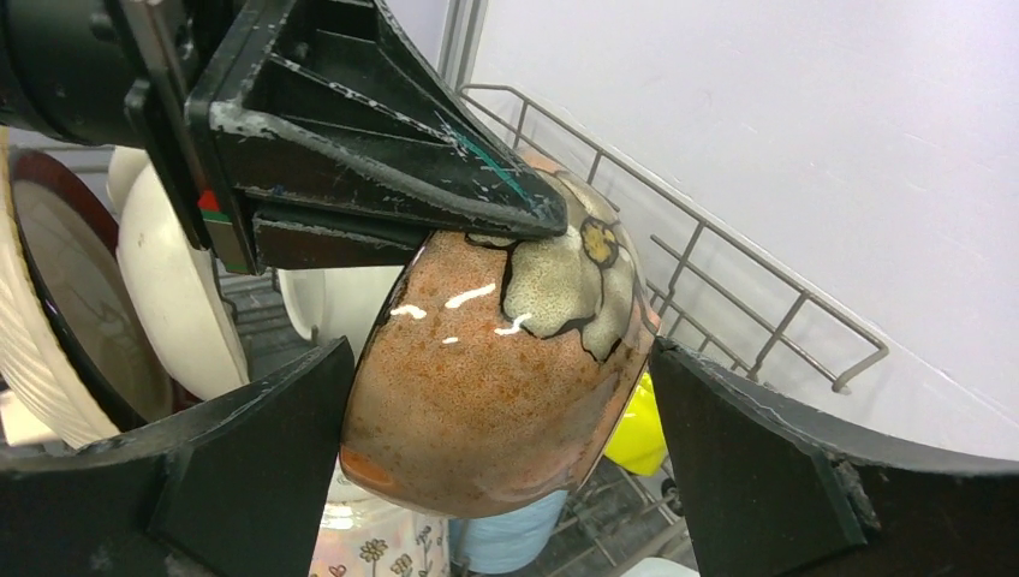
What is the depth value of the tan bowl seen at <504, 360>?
Estimated at 0.125 meters.
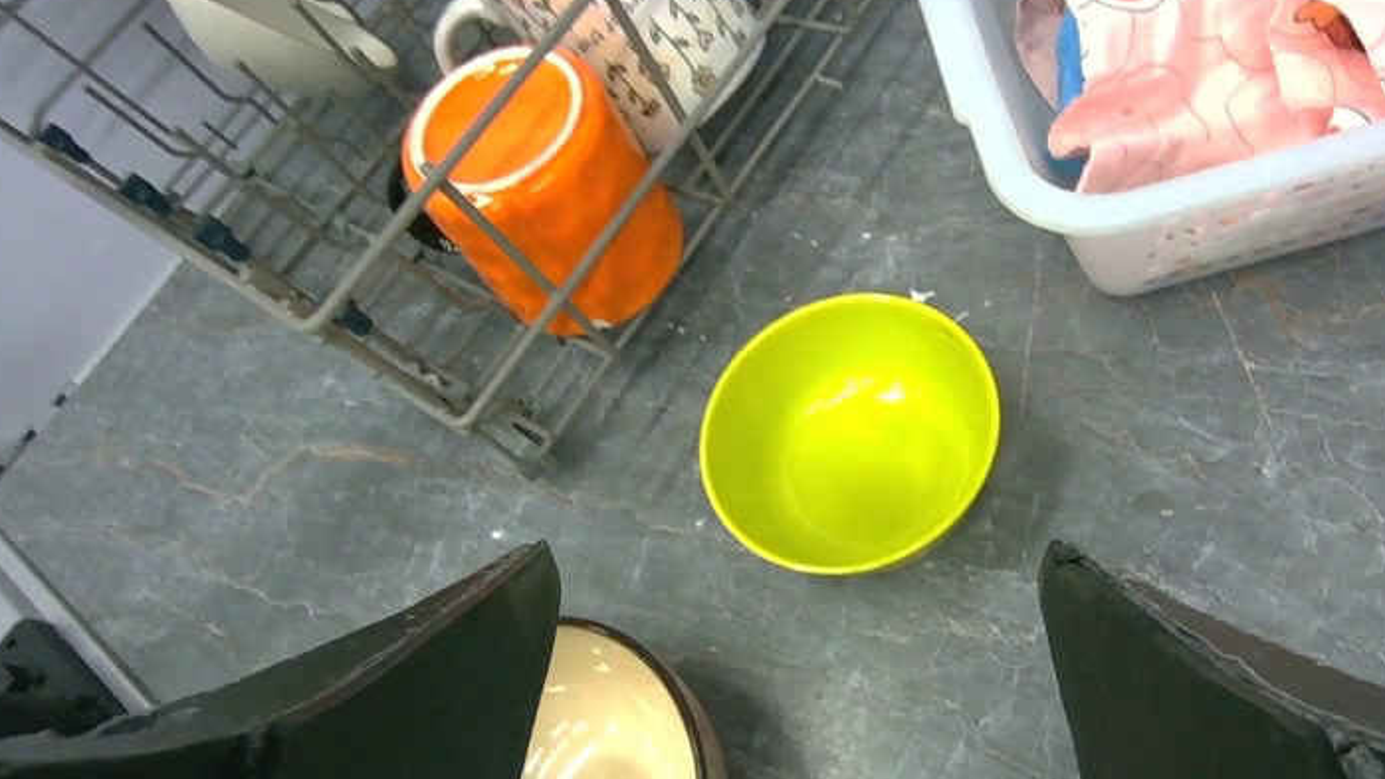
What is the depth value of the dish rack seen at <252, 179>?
Estimated at 0.567 meters.
